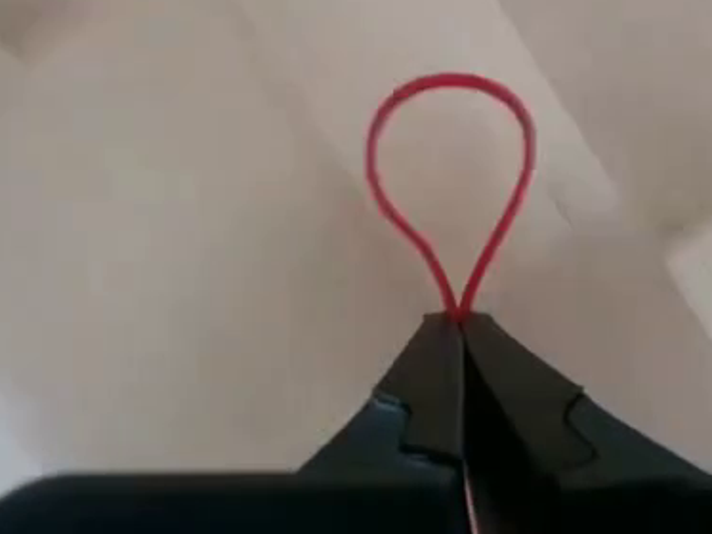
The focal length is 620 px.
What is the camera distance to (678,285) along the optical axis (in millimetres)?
130

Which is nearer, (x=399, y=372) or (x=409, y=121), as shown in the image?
(x=399, y=372)

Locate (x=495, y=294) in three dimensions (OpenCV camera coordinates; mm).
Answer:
(31, 6, 135)

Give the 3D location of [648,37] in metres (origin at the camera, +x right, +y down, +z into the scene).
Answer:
(0.062, -0.048, 0.124)

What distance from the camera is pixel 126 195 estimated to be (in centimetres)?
14.1

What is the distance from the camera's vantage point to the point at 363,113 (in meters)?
0.13

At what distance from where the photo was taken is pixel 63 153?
0.14 metres

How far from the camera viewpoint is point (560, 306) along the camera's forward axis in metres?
0.13

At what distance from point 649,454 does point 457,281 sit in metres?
0.08

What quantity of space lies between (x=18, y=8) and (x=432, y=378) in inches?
4.89

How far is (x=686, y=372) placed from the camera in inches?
5.21

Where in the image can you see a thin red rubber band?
(451, 163)

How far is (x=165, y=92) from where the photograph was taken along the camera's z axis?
137mm

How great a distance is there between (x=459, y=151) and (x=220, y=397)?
7.7cm

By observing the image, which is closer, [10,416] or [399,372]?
[399,372]

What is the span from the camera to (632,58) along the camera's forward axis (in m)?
0.12

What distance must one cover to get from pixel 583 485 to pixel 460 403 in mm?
18

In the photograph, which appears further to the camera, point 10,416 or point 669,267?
point 10,416
